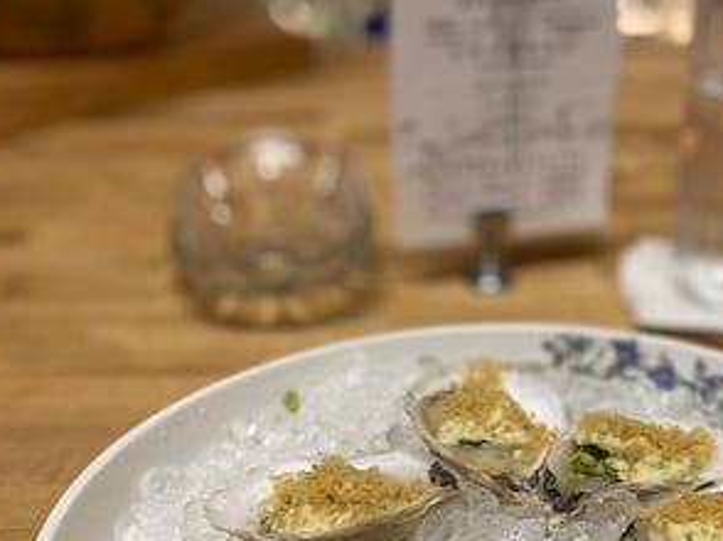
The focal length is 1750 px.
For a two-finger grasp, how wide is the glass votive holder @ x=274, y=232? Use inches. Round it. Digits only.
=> 3
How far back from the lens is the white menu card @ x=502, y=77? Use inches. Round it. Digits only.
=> 28
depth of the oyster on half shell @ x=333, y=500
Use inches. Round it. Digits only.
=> 20
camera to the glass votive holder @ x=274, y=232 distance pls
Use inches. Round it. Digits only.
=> 29
